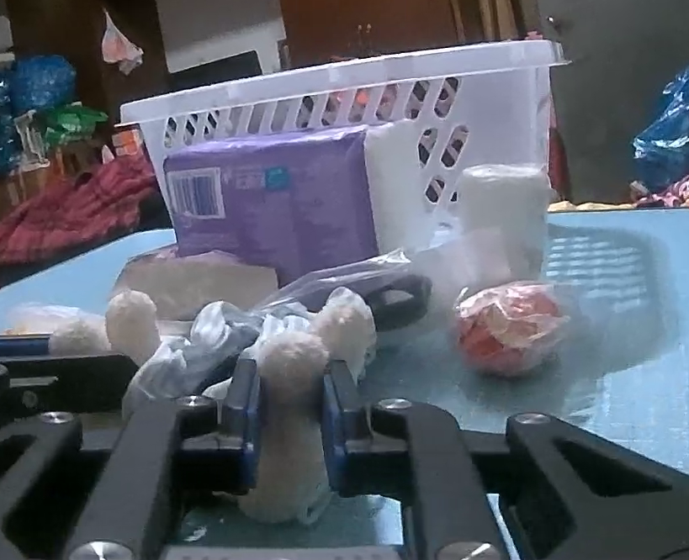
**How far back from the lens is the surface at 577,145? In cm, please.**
259.3 cm

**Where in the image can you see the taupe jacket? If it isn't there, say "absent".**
absent

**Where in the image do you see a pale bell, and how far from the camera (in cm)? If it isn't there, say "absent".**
absent

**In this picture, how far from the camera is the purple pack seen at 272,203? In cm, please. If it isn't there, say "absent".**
28.5 cm

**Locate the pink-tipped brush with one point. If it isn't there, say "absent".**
absent

